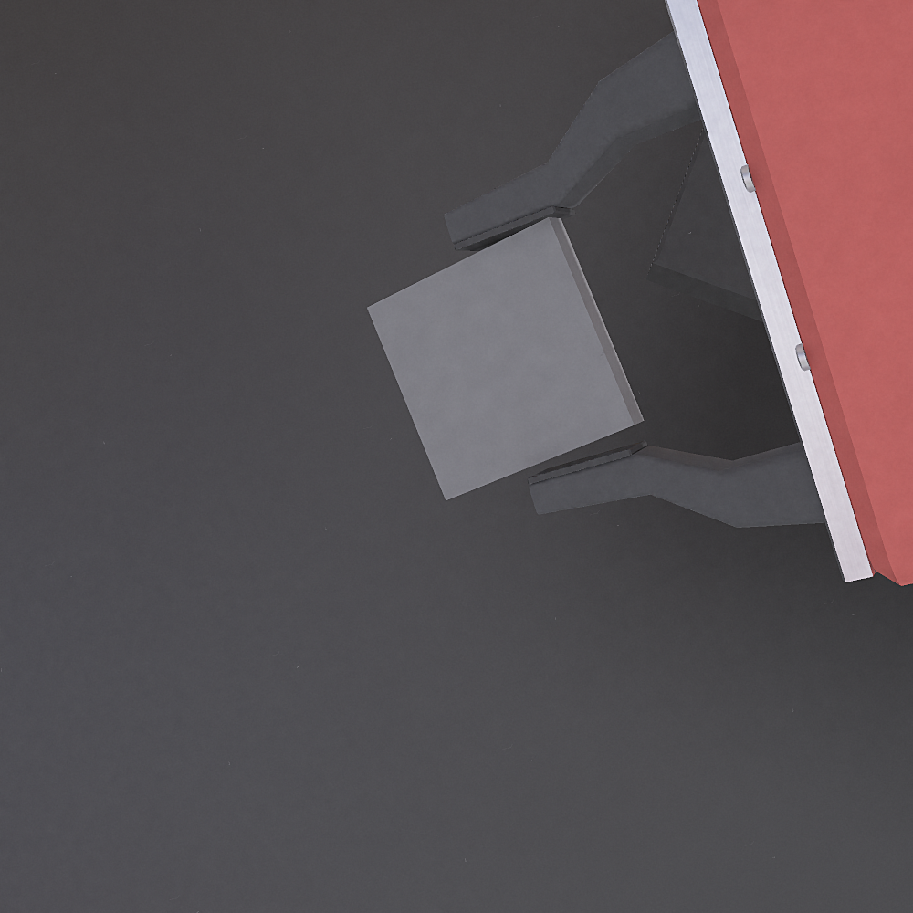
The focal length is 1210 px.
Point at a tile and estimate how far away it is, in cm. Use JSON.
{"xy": [505, 360], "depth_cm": 25.2}
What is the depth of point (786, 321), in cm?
22.2
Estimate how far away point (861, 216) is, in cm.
20.9
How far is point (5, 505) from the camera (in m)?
1.229
